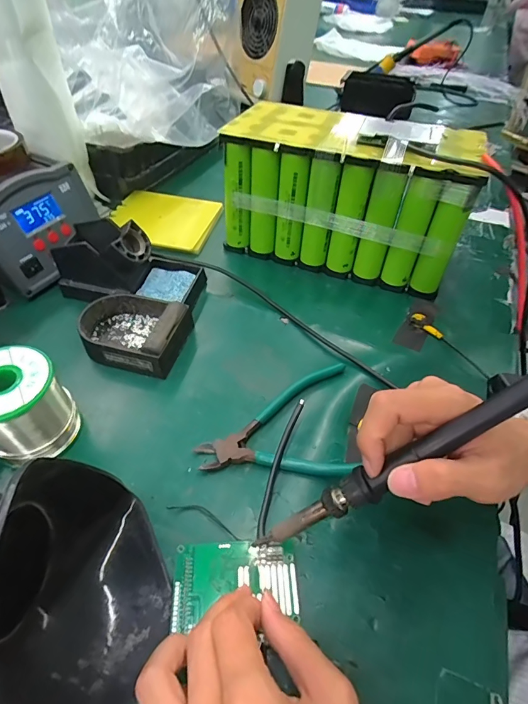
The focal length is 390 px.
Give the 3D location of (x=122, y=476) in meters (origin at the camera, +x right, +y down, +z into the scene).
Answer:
(-0.112, 0.098, 0.311)

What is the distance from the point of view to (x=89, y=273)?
41.8 cm

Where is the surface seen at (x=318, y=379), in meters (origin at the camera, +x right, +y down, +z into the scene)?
(0.051, 0.026, 0.369)

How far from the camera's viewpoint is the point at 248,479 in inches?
12.31

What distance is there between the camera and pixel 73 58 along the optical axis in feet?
1.853

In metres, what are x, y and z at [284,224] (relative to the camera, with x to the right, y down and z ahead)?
(0.024, -0.151, 0.466)

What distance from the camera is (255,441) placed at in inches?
13.22

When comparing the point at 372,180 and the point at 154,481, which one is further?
the point at 372,180

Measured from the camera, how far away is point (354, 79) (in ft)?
2.947

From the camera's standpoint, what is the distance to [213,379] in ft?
1.237

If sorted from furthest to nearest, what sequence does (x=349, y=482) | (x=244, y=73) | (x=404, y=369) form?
(x=244, y=73) > (x=404, y=369) > (x=349, y=482)

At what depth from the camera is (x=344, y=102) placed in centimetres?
97.2

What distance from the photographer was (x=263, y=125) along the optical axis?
446 mm

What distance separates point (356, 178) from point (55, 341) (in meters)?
0.355

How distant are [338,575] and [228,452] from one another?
118 mm

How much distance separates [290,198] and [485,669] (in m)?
0.429

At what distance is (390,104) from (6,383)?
1.006 meters

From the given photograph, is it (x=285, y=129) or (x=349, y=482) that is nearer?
(x=349, y=482)

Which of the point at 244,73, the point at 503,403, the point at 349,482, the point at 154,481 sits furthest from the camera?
the point at 244,73

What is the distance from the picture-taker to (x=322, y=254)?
48.2 centimetres

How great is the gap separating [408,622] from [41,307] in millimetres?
446

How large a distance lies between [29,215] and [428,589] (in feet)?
1.651
